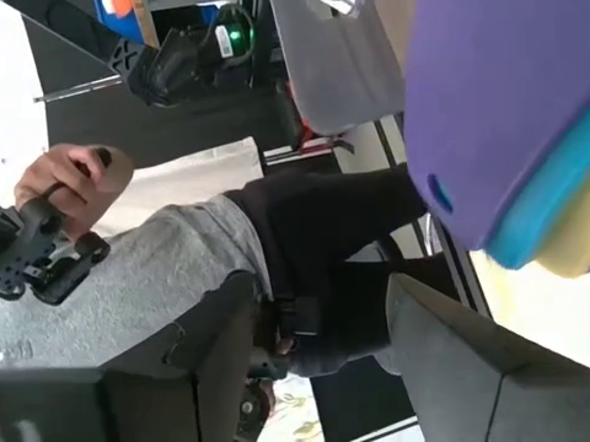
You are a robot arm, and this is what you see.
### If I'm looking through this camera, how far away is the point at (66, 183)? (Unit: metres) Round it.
0.40 m from the camera.

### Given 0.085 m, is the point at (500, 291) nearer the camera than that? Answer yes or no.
no

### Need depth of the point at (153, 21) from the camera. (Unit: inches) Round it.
The depth is 74 in.

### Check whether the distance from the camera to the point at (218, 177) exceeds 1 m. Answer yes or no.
yes

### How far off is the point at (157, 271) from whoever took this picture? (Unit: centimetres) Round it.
I'd say 57 cm.

